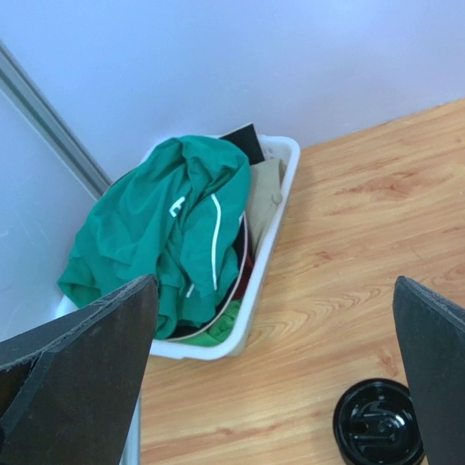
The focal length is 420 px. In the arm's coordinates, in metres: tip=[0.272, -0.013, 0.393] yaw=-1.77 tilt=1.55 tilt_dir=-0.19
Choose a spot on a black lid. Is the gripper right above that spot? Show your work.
Black lid: at (376, 423)
Going straight down, the gripper lands: below the picture
Error right in the picture: about 0.018 m
Error up in the picture: about 0.034 m
Picture right, in the arm's axes = (cos(yaw), sin(yaw)) = (cos(-1.77), sin(-1.77)) = (-0.198, -0.980)
Picture up, in the arm's axes = (-sin(yaw), cos(yaw)) = (0.980, -0.198)
Move = error right * picture right + error up * picture up = 0.018 * (-0.198, -0.980) + 0.034 * (0.980, -0.198) = (0.030, -0.024) m
Goal = tip + move = (0.272, -0.013) + (0.030, -0.024) = (0.302, -0.037) m
Distance to move = sqrt(0.030^2 + (-0.024)^2) = 0.038 m
Lined up (within 0.02 m)? 0.038 >= 0.02, so no
